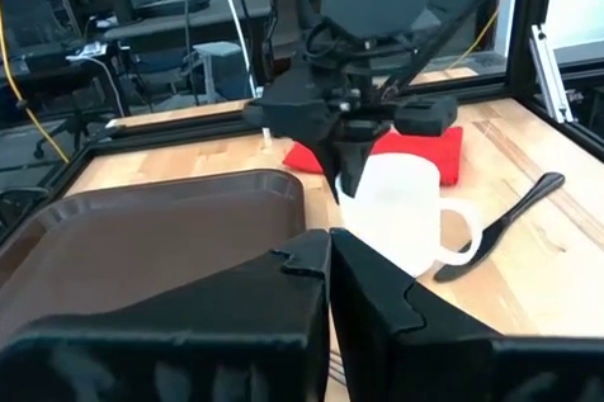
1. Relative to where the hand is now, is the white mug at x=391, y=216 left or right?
right
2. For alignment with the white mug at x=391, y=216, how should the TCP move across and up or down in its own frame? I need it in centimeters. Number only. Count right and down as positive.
8.4, 9.1
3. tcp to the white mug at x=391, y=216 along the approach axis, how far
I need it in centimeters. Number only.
21.4
